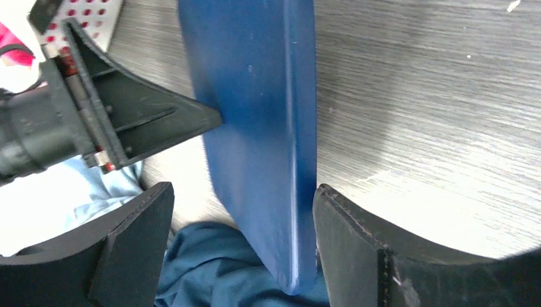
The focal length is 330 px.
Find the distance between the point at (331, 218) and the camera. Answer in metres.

0.115 metres

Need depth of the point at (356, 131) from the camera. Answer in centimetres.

23.5 centimetres

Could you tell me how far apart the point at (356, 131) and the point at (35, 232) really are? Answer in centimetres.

59.8 centimetres

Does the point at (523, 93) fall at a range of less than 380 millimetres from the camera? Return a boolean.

True

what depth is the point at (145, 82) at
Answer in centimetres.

22.2 centimetres

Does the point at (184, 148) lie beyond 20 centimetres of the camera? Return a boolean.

True

